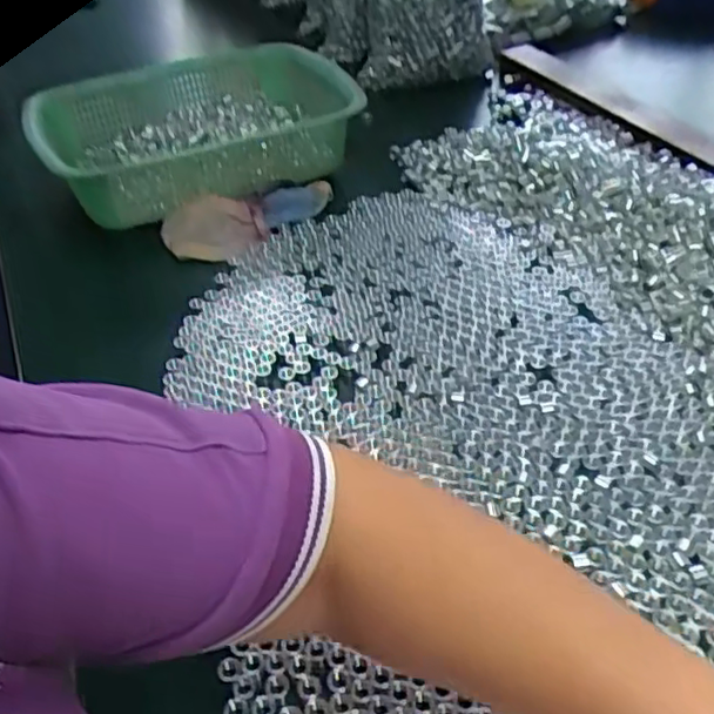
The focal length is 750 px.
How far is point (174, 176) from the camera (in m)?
0.722
